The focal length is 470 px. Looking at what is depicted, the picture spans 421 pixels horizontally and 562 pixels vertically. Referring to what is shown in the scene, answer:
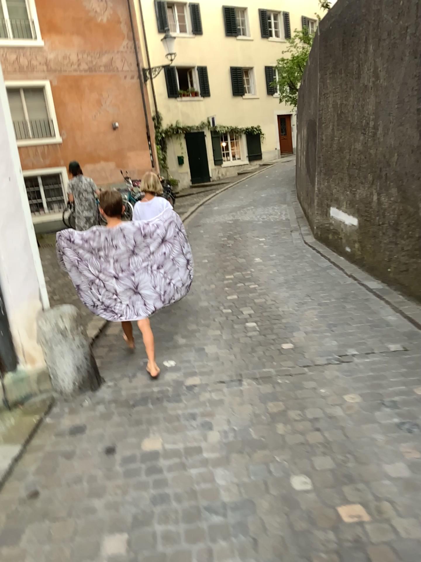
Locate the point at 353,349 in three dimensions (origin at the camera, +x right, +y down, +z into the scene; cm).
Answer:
(98, 48, 321)

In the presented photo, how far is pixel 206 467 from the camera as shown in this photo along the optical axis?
7.10ft

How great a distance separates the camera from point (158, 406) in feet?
8.96

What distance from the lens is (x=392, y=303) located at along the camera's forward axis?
3943 mm

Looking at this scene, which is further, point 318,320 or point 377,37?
point 377,37

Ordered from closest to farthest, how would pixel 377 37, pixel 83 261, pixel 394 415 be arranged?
pixel 394 415 → pixel 83 261 → pixel 377 37

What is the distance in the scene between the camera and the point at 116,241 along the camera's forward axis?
9.97 feet

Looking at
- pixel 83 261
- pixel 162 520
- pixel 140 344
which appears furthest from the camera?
pixel 140 344

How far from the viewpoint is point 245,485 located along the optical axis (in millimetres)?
2031

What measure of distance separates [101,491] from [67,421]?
670 mm

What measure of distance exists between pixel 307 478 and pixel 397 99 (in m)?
3.26

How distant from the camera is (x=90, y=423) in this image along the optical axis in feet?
8.54

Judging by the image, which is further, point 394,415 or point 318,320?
point 318,320

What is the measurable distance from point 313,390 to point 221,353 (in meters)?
0.85

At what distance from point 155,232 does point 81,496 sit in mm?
1702

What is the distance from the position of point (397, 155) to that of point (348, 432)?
104 inches

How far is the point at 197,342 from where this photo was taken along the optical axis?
3633 mm

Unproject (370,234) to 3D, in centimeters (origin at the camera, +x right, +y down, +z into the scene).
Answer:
(157, -44, 459)

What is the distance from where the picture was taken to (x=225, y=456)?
223 cm

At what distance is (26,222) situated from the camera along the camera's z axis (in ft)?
9.31

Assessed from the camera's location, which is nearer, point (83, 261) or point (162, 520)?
point (162, 520)

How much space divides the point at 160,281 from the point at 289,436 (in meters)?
1.37

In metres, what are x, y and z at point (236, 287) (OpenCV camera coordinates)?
(0.27, 0.09, 4.87)
